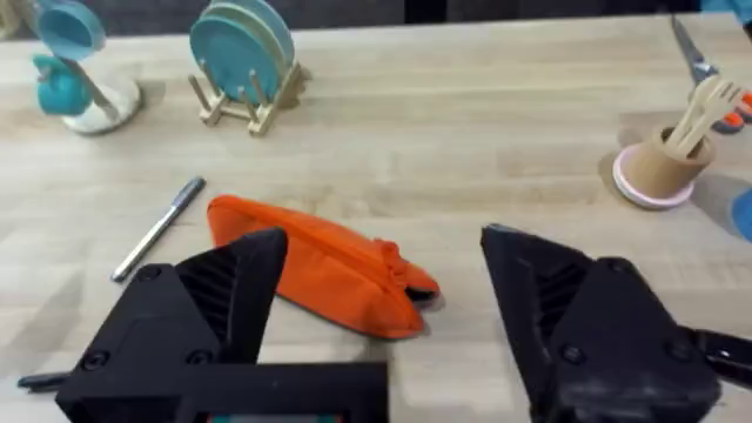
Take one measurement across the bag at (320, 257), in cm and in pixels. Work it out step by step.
Physical size ~ 8.6 cm
Opposite edges: (304, 308), (332, 222)
Apparent size = sqrt((332 - 304)**2 + (308 - 222)**2) = 90 px
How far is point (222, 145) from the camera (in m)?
0.532
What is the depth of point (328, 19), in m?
1.944
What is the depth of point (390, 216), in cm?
47.4
